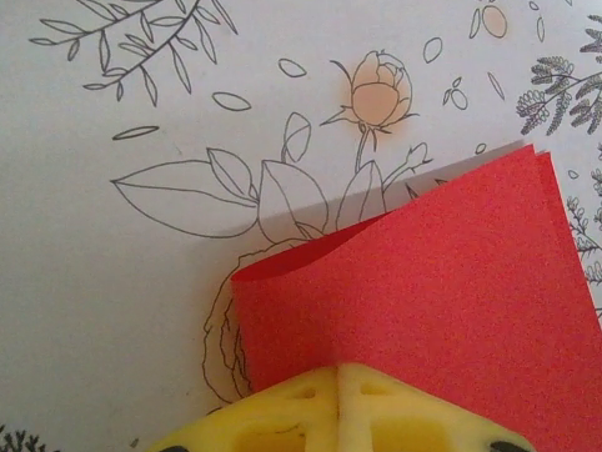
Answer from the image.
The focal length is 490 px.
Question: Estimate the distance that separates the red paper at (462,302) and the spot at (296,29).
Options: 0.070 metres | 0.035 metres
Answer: 0.070 metres

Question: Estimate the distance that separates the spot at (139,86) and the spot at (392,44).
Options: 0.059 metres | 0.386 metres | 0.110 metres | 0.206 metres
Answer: 0.059 metres

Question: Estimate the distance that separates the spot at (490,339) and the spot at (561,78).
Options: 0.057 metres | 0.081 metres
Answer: 0.081 metres

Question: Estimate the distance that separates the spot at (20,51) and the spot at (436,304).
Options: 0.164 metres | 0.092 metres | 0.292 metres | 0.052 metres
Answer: 0.092 metres

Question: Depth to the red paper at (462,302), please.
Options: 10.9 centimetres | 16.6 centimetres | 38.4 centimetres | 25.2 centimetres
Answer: 10.9 centimetres

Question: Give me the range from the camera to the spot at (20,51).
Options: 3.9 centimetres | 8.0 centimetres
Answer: 8.0 centimetres

